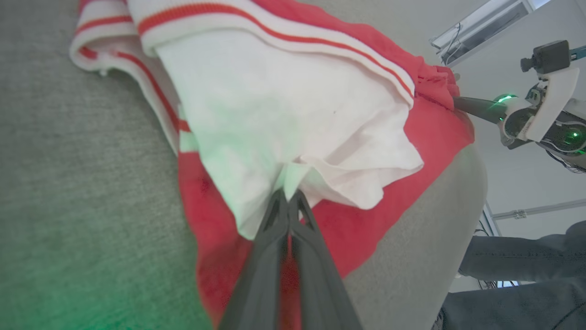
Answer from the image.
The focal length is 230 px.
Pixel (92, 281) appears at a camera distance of 0.07 metres.
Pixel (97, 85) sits 0.09 metres from the camera.
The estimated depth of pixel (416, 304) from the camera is 0.16 metres.
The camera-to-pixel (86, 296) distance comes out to 0.06 metres.
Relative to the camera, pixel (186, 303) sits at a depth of 0.08 metres.
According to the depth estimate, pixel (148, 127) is 0.09 metres from the camera.
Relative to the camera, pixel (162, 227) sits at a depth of 0.08 metres.
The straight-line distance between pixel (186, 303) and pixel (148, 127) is 0.07 metres.
